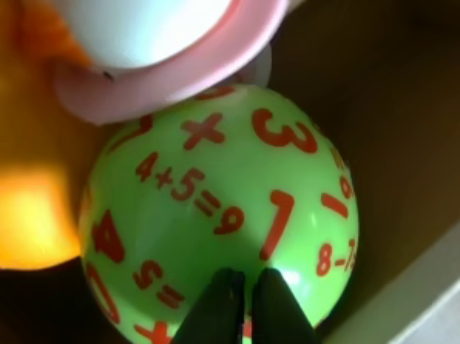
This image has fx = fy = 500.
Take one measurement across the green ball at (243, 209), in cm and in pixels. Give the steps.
Physical size ≈ 6.1 cm
Edge pixels: (82, 240), (352, 189)
Apparent size = √((352 − 82)² + (240 − 189)²) = 275 px
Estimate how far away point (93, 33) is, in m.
0.106
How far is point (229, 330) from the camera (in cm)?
7.1
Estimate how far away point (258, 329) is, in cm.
7.2
